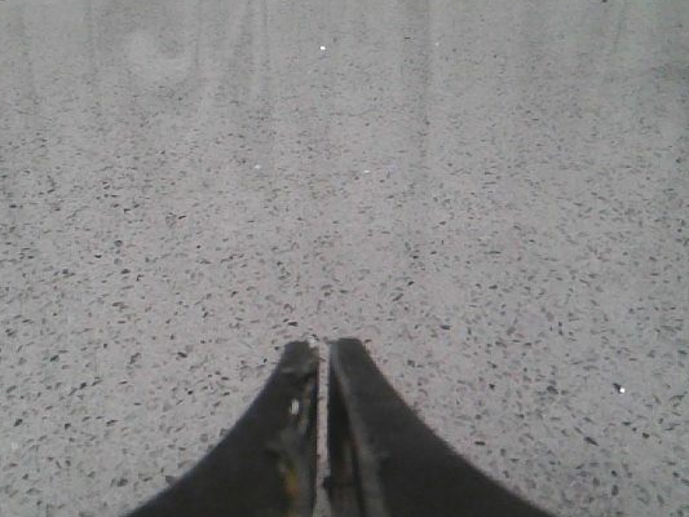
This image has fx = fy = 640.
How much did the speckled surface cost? Can't tell from the photo.
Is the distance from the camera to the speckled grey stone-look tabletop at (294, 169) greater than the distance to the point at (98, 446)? yes
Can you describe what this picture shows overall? A pale grey surface covered in small dark specks fills almost the whole view, with soft reflections near the top. At the bottom centre, the dark, blurry jaws of a gripper point into the scene, nearly touching each other. No separate objects are clearly visible on the surface.
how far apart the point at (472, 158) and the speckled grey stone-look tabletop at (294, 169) 0.080 metres
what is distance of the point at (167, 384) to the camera 0.176 metres
